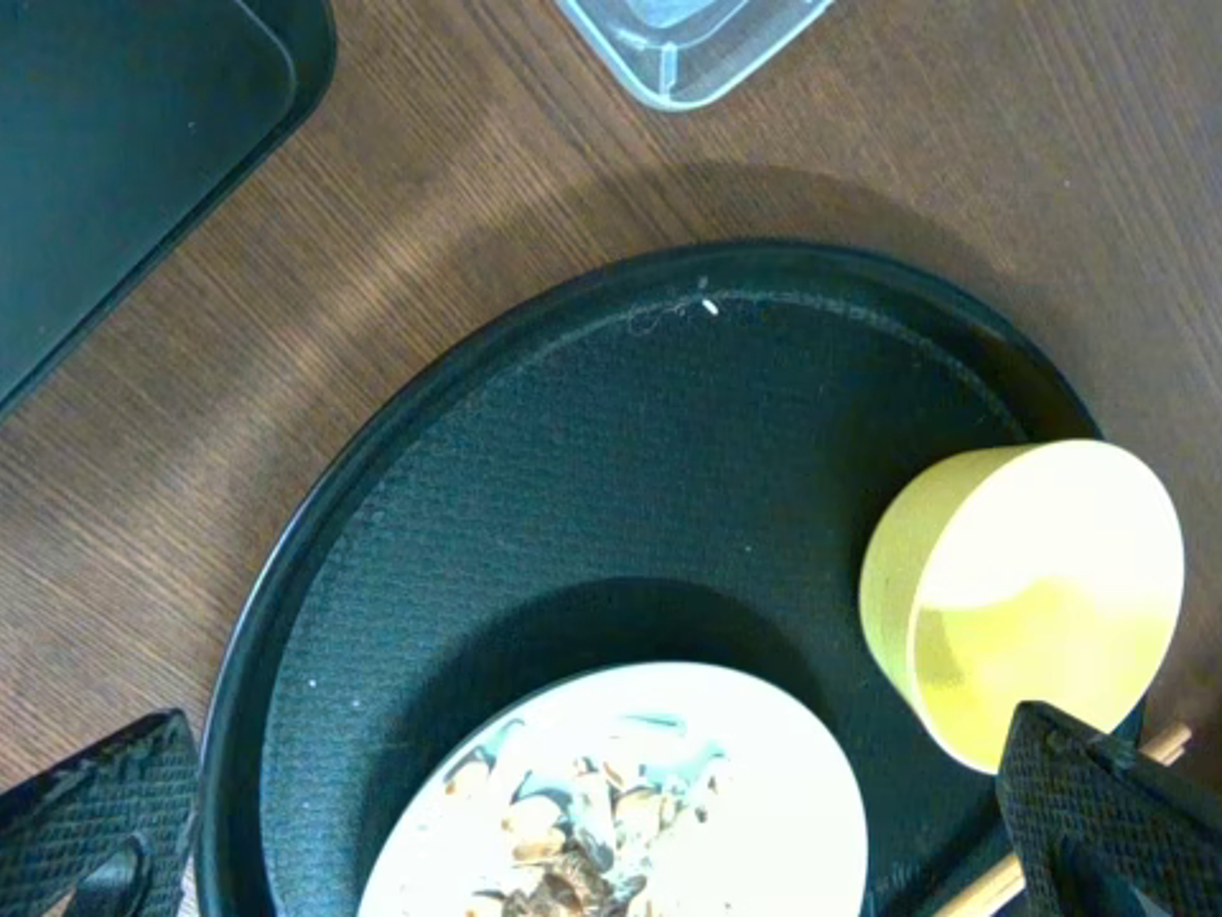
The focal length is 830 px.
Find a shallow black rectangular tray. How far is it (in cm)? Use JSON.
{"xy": [26, 131], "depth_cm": 20.7}
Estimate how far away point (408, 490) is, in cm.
25.5
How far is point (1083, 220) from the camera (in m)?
0.326
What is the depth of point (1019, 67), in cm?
30.5
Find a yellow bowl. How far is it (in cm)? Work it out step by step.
Location: (1022, 574)
Opposite edges: (873, 651), (1179, 538)
Size in the image = sqrt((1179 - 873)^2 + (651 - 538)^2) = 326 px
Real size: about 11.7 cm
Depth = focal length * real size / size in the image = 830 * 11.7 / 326 = 29.8 cm
